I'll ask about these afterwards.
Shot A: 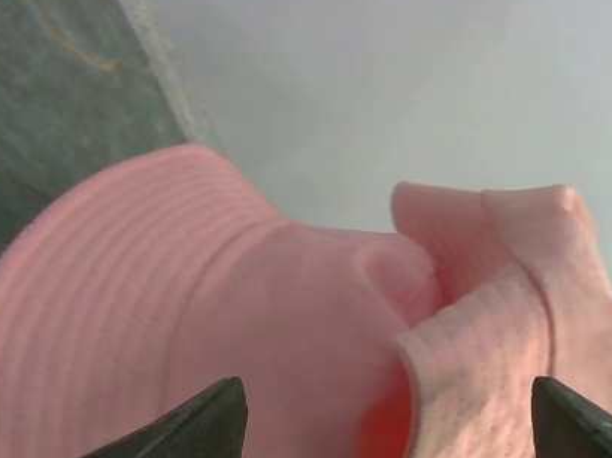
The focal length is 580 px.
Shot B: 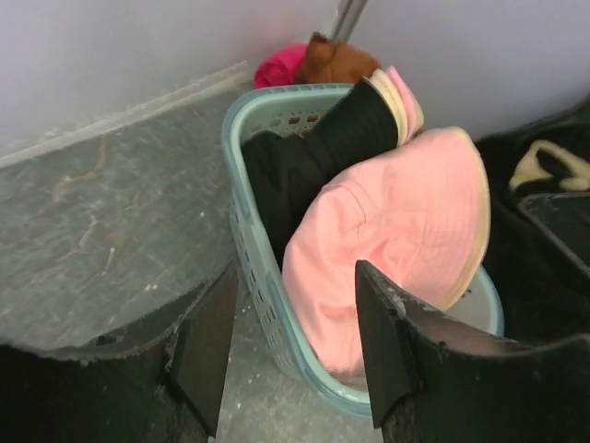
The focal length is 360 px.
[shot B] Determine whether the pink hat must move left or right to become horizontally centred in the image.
left
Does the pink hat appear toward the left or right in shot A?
left
